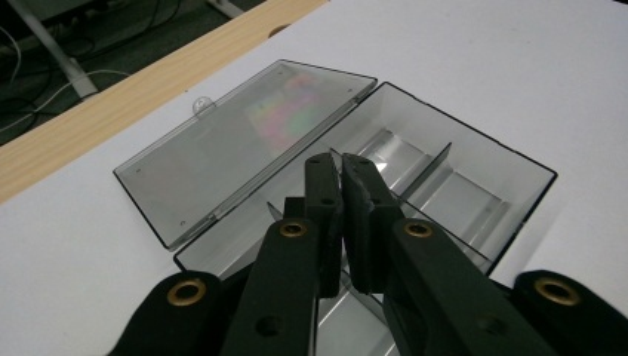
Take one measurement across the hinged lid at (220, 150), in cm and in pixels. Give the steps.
True size ≈ 18.5 cm
Opposite edges: (143, 214), (322, 68)
Size in the image = √((322 - 143)² + (214 - 68)²) = 231 px
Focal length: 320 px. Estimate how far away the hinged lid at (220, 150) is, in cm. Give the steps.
Distance = focal length · true size / size in the image = 320 · 18.5 / 231 = 25.6 cm
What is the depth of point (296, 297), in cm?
5.6
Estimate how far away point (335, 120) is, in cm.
22.0
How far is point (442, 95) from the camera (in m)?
0.283
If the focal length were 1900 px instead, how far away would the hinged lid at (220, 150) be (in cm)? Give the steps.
Distance = focal length · true size / size in the image = 1900 · 18.5 / 231 = 152.2 cm
